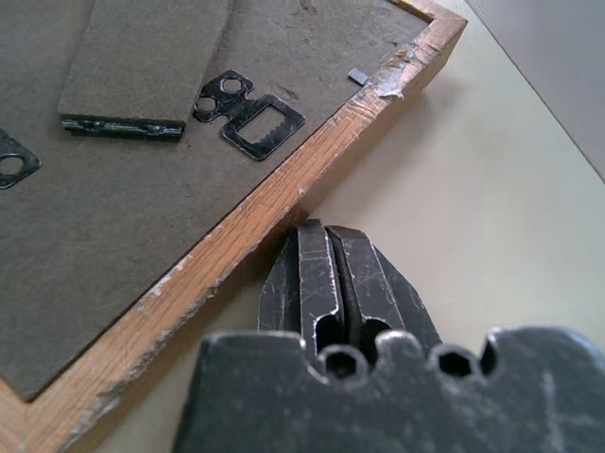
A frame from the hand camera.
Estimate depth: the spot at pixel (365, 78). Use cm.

The estimated depth of the spot at pixel (365, 78) from the camera is 11.0 centimetres.

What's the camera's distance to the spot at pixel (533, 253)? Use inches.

The spot at pixel (533, 253) is at a depth of 4.4 inches.

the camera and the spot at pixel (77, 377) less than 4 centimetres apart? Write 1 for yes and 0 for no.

0

